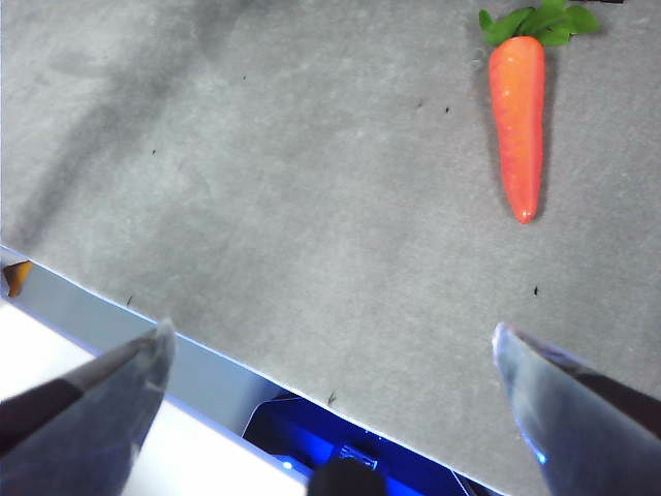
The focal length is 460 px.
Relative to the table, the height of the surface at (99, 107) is 0 mm.
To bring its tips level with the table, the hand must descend 209 mm.
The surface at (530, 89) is 29 mm above the table.
